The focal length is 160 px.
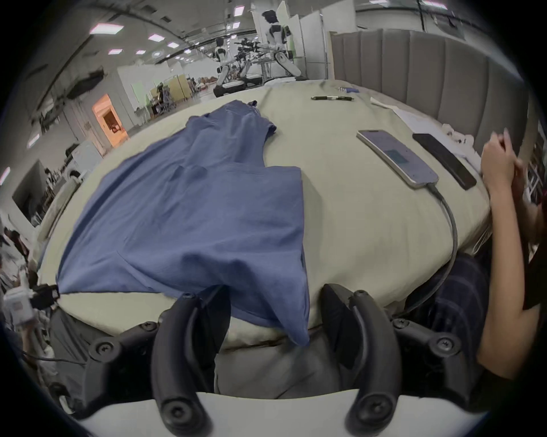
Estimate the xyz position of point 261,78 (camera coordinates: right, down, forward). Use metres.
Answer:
(-0.347, -4.022, 3.508)

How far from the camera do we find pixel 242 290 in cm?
11.4

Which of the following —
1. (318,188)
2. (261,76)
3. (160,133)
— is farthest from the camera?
(261,76)

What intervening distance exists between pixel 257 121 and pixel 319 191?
0.702ft

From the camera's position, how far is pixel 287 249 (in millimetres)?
128

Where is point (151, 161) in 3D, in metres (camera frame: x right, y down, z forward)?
(-0.298, -0.140, 0.306)

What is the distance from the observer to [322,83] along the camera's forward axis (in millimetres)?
632

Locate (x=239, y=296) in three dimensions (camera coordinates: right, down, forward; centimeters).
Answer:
(-2.6, 6.0, 11.4)

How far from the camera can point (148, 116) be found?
4470 mm

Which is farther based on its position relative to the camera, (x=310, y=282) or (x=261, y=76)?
(x=261, y=76)

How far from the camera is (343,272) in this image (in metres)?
0.12

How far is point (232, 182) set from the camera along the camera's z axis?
175 mm

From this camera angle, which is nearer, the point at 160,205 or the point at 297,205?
the point at 297,205

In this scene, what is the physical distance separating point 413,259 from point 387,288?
4.1 centimetres

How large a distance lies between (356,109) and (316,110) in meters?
0.12

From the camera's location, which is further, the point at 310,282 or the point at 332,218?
the point at 332,218

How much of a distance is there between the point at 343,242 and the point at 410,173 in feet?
0.49

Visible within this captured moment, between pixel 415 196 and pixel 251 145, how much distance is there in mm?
243

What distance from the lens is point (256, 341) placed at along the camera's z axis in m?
0.10

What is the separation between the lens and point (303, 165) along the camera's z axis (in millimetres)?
201

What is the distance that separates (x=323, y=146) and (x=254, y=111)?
0.741 feet

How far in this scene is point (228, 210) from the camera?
15.3 centimetres

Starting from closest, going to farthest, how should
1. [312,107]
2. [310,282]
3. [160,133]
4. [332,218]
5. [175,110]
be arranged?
[310,282], [332,218], [312,107], [160,133], [175,110]
